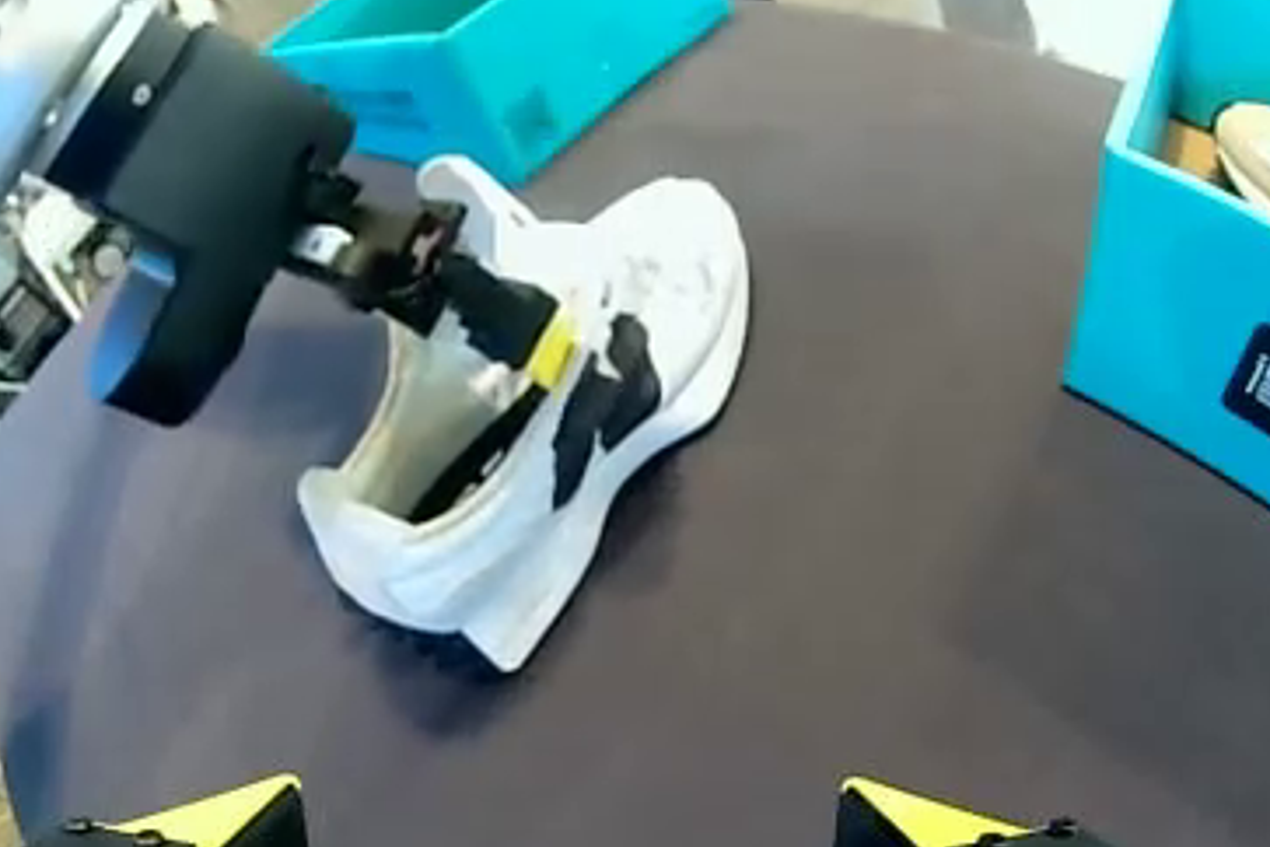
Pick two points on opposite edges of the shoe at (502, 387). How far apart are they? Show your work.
Physical size ≈ 13.8 cm
Edge pixels: (390, 343), (663, 451)
Size in the image = sqrt((663 - 390)^2 + (451 - 343)^2) = 294 px
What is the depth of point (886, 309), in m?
0.357
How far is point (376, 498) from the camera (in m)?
0.320
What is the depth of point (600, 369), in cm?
31.0
